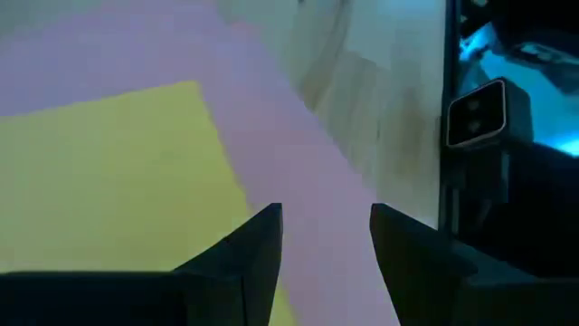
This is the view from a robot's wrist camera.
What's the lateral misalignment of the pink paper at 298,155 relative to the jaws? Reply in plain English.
Roughly 0.006 metres to the left for the pink paper at 298,155.
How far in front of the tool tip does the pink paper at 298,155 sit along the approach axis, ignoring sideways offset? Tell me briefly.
That'd be 0.081 metres.
